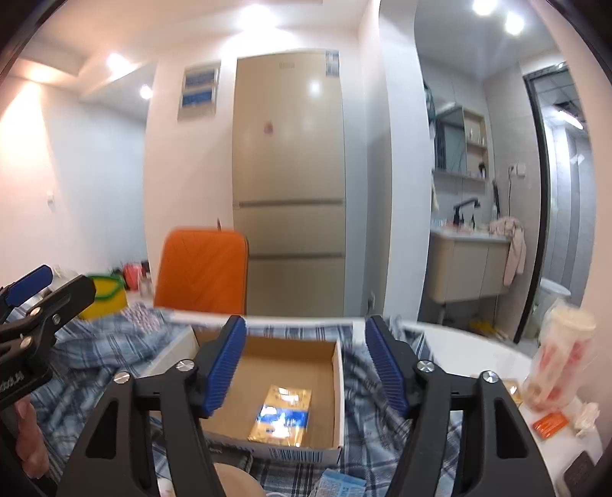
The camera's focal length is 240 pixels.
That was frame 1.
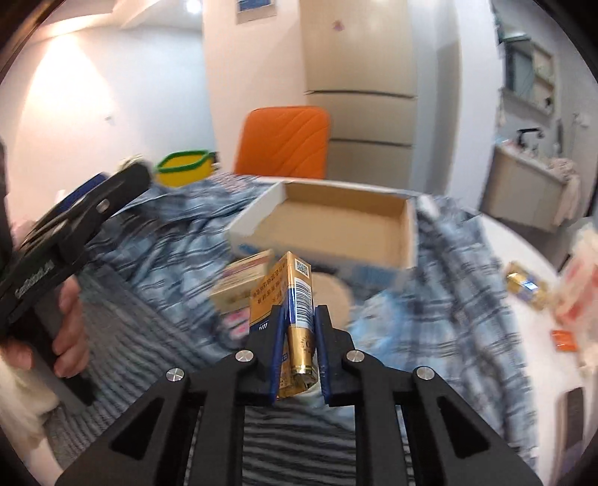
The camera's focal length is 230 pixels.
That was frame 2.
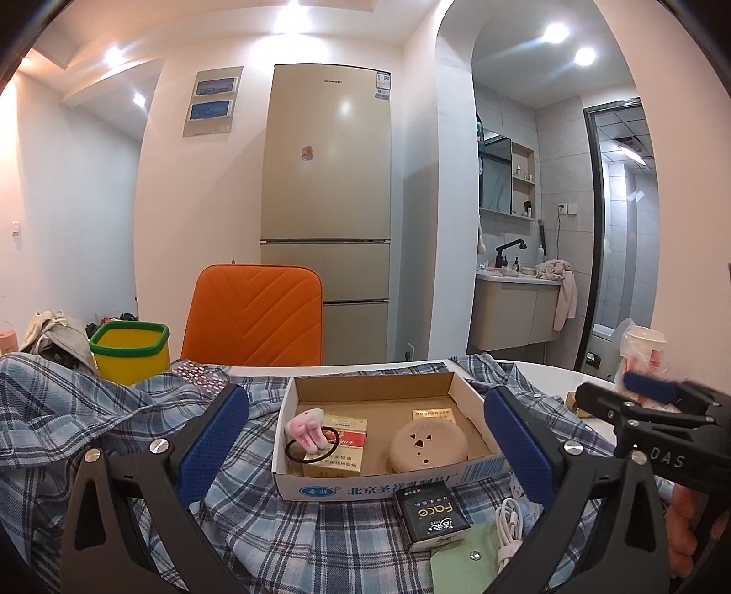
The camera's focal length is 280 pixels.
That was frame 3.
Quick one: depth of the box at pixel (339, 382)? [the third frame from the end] around 24 centimeters
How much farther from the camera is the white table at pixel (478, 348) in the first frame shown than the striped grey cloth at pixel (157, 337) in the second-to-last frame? 15 centimeters
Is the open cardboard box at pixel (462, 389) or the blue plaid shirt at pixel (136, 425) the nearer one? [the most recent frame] the blue plaid shirt
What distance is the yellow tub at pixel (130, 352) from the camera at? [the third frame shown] around 29 centimeters
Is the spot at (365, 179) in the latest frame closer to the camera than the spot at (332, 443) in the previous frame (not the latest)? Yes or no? no
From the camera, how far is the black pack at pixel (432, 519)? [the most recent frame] around 17 centimeters
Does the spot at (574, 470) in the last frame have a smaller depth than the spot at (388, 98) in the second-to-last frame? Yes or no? yes
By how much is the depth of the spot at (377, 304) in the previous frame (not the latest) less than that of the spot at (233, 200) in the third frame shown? 118 centimeters
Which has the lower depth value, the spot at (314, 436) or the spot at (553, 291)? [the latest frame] the spot at (314, 436)
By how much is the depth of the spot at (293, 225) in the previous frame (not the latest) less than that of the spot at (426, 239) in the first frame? 78 centimeters
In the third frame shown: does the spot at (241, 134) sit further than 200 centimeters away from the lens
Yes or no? no
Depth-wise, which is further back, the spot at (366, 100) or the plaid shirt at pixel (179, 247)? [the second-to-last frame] the spot at (366, 100)
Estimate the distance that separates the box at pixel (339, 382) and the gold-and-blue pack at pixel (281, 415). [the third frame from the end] around 8 centimeters
